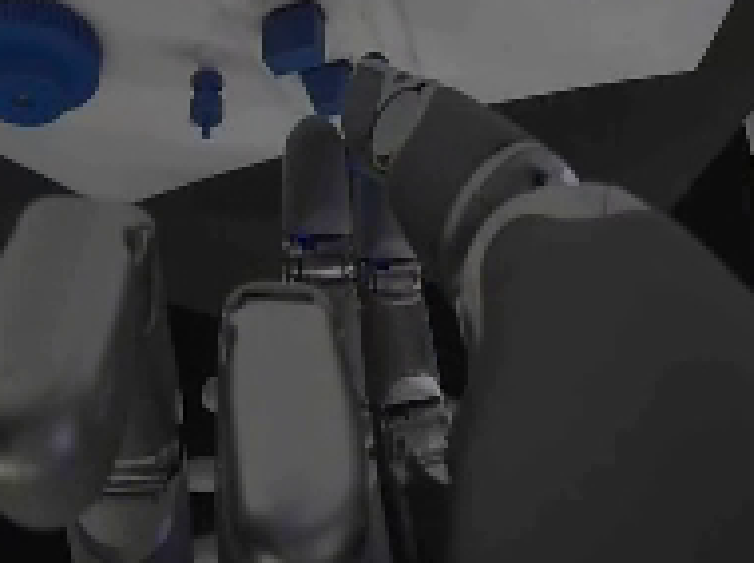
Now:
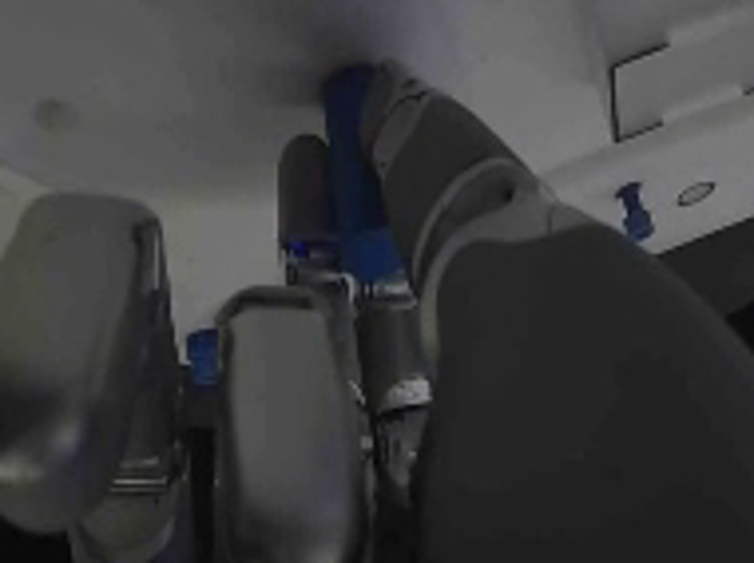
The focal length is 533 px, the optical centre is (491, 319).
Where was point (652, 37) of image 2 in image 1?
out of view
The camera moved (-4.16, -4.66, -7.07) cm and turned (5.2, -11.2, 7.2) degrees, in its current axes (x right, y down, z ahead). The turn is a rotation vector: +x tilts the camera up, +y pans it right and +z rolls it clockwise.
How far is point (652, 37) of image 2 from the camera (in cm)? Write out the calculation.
Same point in image 1: out of view, so can't triangulate
Depth by eye: about 13.2 cm
